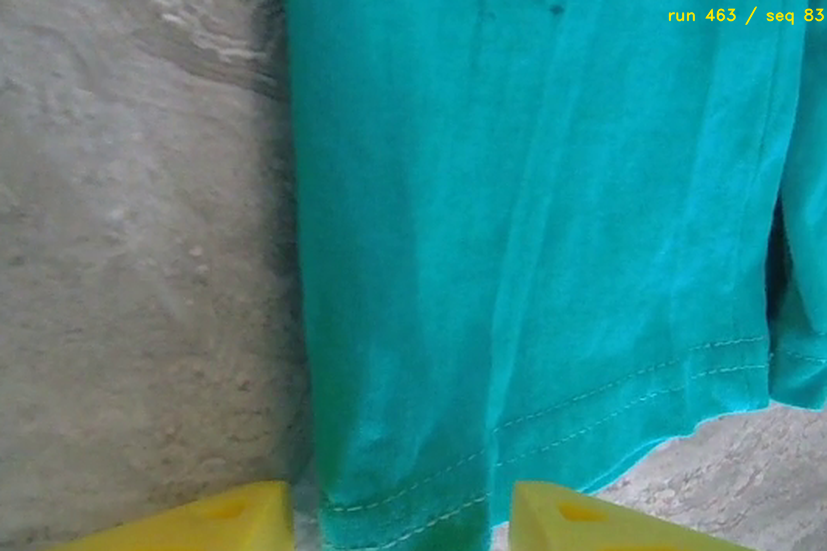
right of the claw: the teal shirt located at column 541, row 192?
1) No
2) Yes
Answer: 2
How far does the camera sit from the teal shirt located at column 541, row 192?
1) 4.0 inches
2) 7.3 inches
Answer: 1
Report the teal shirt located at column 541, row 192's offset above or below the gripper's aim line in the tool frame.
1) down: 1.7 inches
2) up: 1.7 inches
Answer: 2
